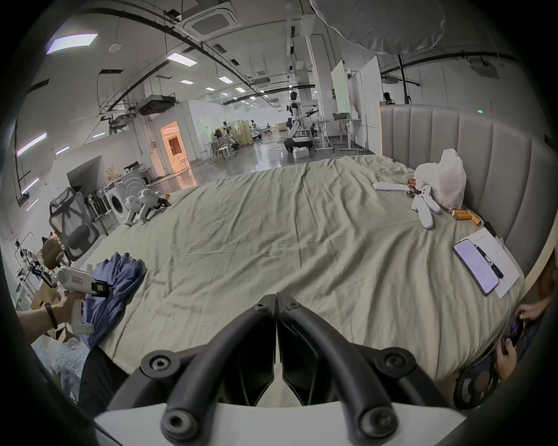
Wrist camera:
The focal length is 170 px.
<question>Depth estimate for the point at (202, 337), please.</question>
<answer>Roughly 9.2 inches</answer>
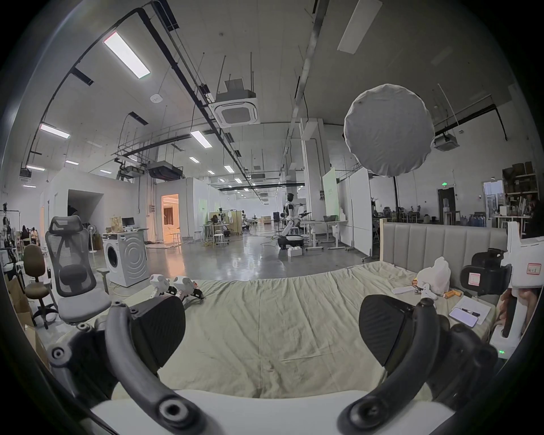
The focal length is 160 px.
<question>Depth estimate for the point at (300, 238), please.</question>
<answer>Roughly 167.1 inches</answer>
